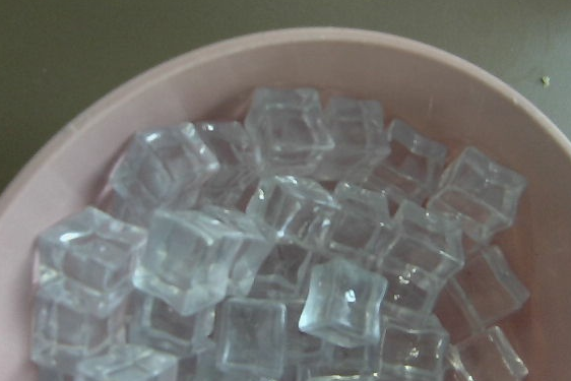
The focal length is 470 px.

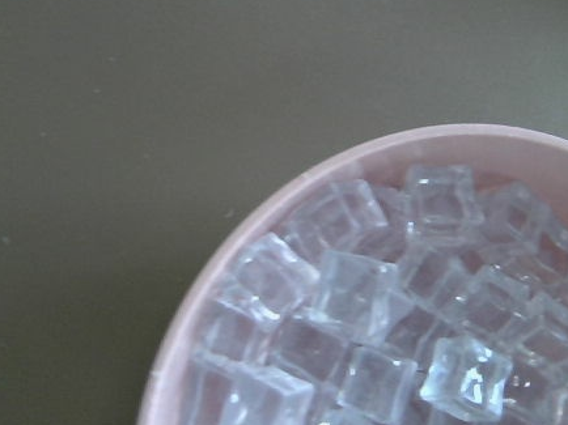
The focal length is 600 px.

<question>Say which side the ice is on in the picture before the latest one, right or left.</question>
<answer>Right.</answer>
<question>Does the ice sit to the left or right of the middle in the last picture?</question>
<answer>Right.</answer>
